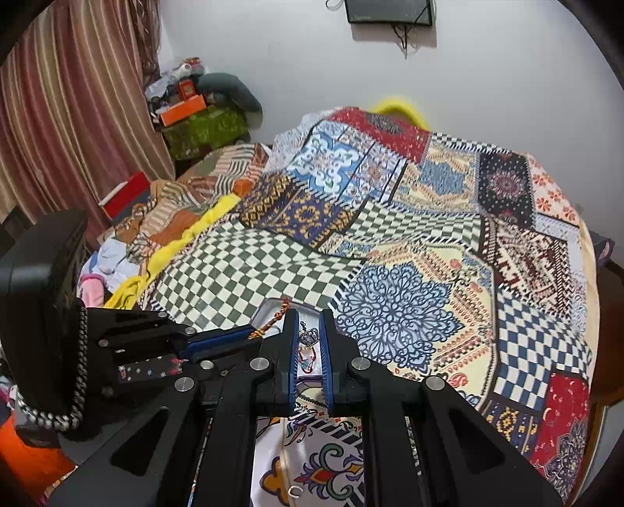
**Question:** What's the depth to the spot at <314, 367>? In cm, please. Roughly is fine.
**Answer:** It's roughly 19 cm from the lens.

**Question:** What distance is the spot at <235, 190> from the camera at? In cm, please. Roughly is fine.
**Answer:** I'd say 82 cm.

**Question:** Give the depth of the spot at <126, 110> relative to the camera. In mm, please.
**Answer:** The spot at <126, 110> sits about 1104 mm away.

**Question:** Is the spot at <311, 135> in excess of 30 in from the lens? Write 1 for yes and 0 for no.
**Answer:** 0

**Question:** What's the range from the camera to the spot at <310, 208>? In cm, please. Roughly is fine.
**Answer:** It's about 42 cm away.

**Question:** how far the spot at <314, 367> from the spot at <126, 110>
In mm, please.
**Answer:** 1913 mm or so.

